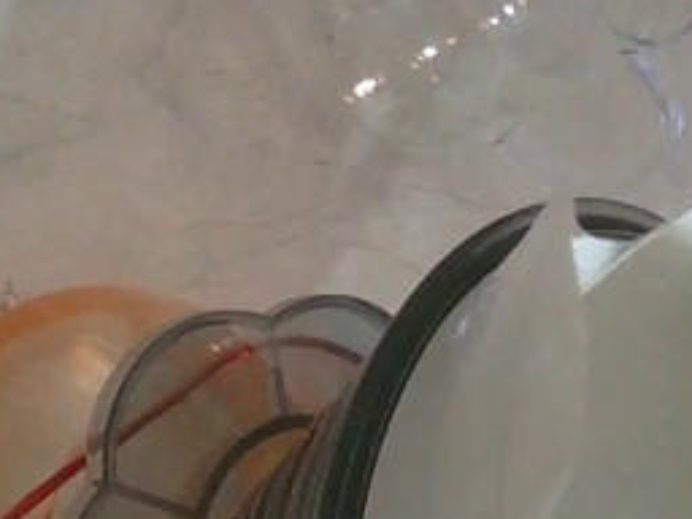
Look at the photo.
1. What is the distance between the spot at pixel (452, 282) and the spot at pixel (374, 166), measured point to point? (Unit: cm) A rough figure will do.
21 cm
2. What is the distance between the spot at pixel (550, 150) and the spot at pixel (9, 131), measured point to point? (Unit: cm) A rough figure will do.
20 cm
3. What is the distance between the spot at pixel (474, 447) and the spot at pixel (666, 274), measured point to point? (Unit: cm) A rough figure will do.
4 cm
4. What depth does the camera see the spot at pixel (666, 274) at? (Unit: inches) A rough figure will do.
6 in
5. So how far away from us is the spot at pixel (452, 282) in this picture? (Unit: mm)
123 mm
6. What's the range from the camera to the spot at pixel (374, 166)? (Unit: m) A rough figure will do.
0.33 m
